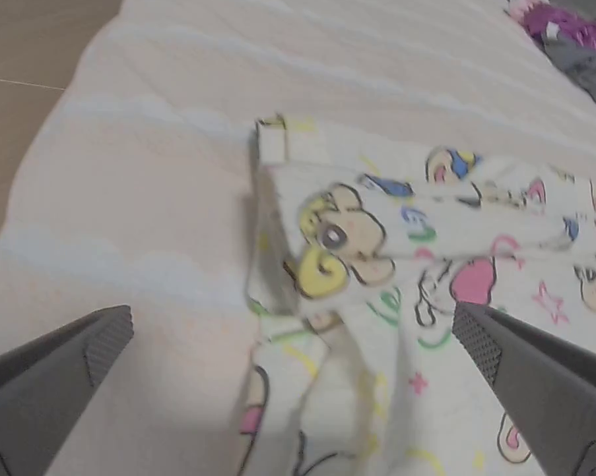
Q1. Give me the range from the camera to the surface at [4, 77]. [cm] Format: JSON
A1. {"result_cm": 56.8}

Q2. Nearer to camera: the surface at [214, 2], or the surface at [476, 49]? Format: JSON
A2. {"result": "surface at [214, 2]"}

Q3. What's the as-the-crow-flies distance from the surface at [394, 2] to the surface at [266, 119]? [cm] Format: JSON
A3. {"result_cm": 28.4}

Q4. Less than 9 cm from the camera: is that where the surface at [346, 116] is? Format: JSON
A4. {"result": false}

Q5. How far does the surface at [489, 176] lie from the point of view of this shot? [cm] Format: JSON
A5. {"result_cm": 18.1}

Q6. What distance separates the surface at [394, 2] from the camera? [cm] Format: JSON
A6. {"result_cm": 31.5}

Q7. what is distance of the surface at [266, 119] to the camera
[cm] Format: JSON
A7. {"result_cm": 15.9}

